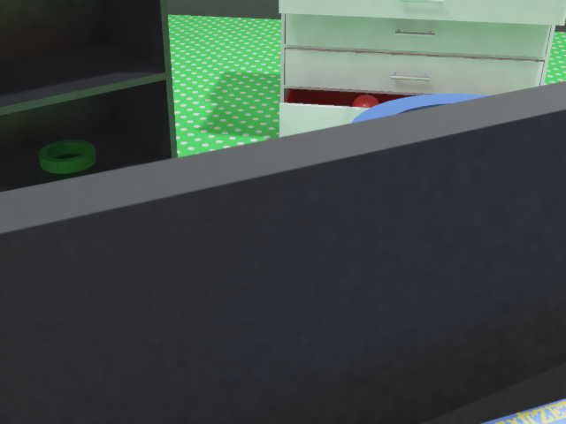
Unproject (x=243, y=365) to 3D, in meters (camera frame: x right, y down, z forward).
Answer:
(-0.007, 0.027, 0.126)

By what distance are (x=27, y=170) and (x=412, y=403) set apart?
1310 millimetres

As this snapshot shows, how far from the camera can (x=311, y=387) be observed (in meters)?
0.138

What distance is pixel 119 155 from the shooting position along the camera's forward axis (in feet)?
4.650

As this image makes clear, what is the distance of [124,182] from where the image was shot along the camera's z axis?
4.23 inches

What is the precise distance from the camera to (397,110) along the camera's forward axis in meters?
0.274

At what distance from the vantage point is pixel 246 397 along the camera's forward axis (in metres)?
0.131

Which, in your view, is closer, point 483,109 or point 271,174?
point 271,174

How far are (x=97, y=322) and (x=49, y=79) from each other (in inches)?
48.54

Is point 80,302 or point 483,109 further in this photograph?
point 483,109

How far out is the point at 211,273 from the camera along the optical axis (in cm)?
11.4

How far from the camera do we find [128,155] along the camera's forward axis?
142.1cm

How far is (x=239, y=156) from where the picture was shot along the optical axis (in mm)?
116

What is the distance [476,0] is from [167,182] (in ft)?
5.677

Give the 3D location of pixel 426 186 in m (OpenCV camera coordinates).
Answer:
(0.026, -0.005, 0.128)

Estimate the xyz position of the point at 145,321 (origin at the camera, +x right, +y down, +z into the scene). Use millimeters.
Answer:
(-22, 17, 112)

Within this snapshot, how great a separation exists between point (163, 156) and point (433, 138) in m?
1.315

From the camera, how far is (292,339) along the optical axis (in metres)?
0.129

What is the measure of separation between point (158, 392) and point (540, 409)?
0.075m

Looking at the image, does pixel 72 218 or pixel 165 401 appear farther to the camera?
pixel 165 401

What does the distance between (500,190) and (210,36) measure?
2.870 m
